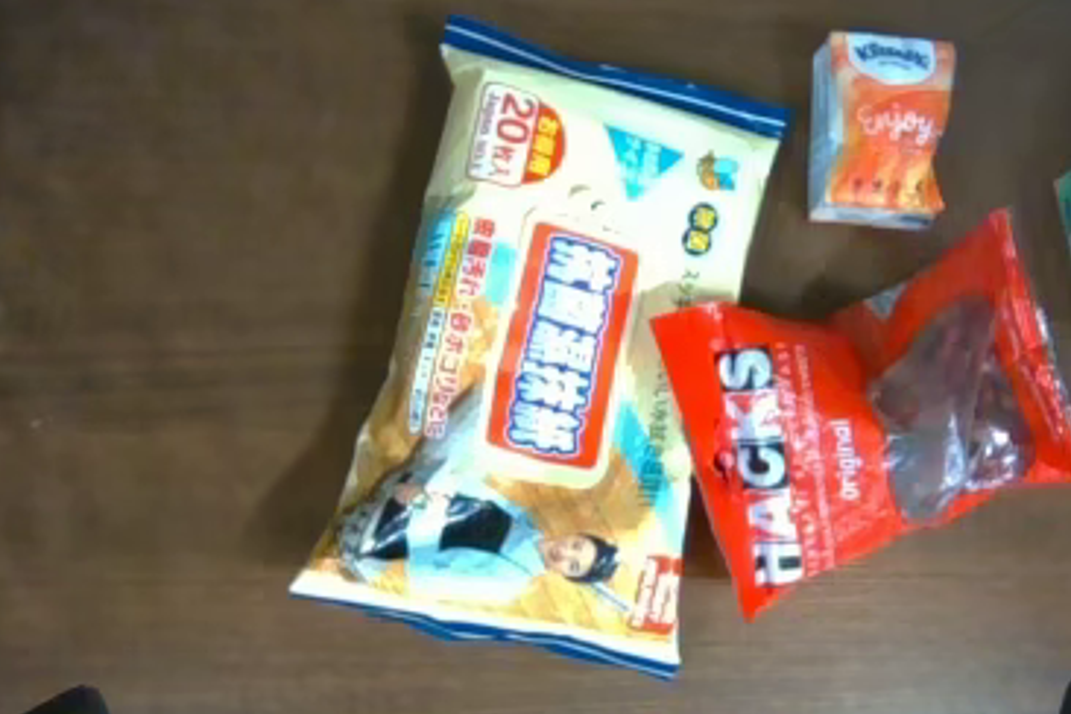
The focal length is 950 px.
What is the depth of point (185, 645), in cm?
33.8
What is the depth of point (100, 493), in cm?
34.2
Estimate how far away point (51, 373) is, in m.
0.346
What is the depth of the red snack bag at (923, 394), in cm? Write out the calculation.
Real size ≈ 13.3 cm
Endpoints: (697, 469), (1052, 352)
Size in pixels = √((1052 − 697)² + (469 − 352)²) = 374 px
Depth = focal length × real size ÷ size in pixels = 950 × 13.3 ÷ 374 = 33.8 cm
